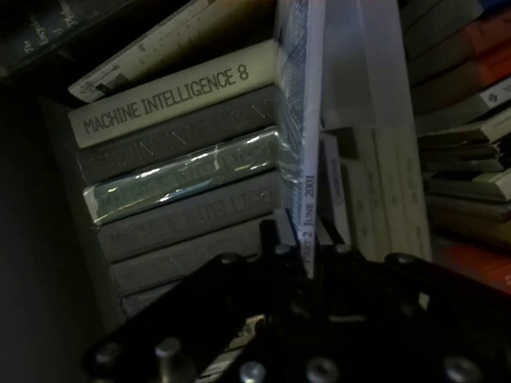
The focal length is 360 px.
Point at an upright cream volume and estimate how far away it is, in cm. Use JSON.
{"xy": [171, 100], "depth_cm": 36.7}
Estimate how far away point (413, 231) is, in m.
0.21
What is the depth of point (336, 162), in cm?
19.5
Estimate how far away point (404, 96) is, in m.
0.23
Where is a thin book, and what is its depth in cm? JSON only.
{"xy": [313, 132], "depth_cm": 12.9}
